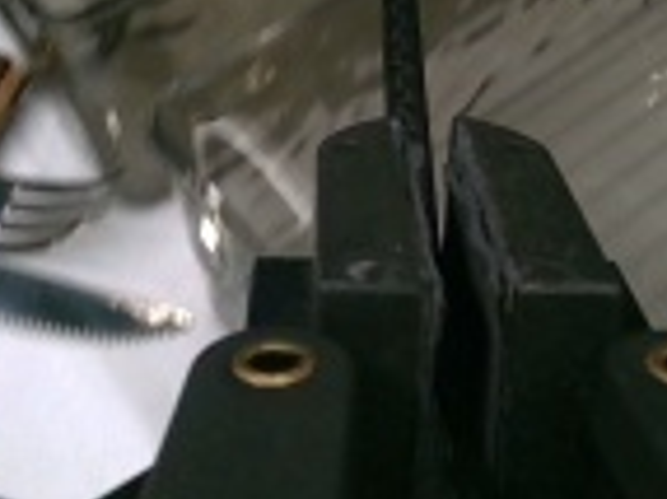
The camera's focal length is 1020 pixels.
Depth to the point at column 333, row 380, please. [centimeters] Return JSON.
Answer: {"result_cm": 6.8}
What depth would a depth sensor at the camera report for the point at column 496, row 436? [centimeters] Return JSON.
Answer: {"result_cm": 7.7}
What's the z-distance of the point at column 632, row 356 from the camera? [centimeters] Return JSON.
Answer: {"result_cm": 7.1}
